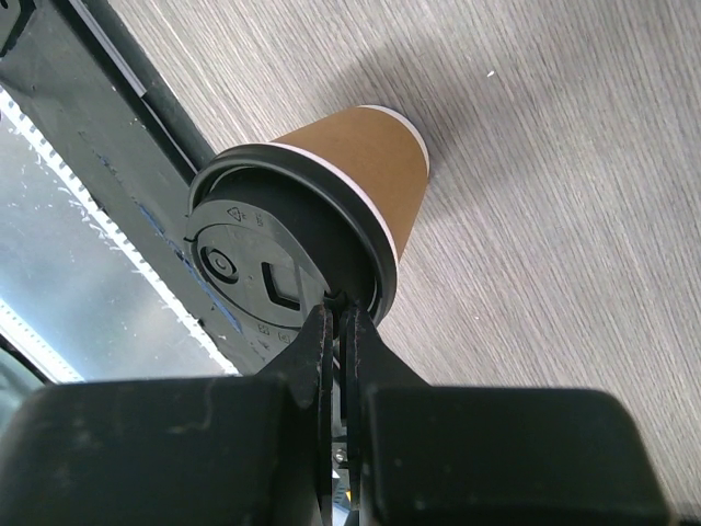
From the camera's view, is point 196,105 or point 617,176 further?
point 196,105

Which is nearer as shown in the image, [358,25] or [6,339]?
[358,25]

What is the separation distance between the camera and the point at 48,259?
453 millimetres

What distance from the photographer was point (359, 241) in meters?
0.141

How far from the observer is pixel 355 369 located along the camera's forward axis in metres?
0.087

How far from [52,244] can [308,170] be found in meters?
0.415

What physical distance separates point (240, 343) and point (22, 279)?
0.322 m

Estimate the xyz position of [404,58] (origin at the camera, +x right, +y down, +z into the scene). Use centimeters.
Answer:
(2.5, -9.5, 19.9)

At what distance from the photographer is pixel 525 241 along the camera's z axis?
0.227m

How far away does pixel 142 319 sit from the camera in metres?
0.444

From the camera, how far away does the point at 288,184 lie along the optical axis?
13.7 cm

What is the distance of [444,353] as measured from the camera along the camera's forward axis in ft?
0.985

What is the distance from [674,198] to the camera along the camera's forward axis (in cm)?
18.7

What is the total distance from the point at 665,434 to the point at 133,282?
439mm

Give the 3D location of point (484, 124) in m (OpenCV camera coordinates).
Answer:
(0.063, -0.065, 0.201)

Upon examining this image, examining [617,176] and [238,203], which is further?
[617,176]

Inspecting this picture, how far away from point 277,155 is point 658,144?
0.520 feet

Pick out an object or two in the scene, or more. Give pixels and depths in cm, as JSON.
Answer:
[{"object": "paper cup", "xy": [367, 164], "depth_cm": 15.6}, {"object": "black lid", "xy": [268, 263], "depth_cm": 14.8}]
